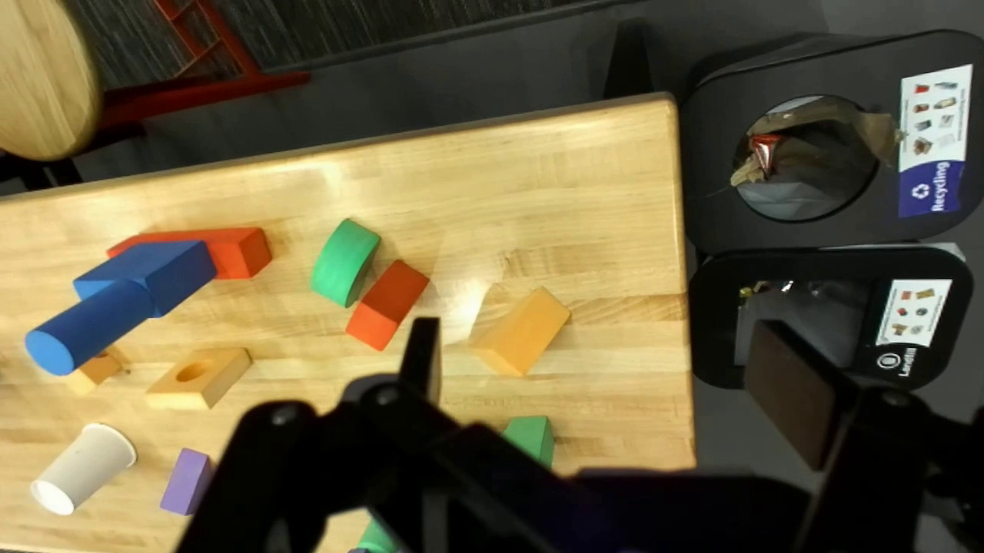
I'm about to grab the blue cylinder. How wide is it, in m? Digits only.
0.037
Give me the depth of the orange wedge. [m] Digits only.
0.477
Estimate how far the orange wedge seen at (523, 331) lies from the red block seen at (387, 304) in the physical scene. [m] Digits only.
0.115
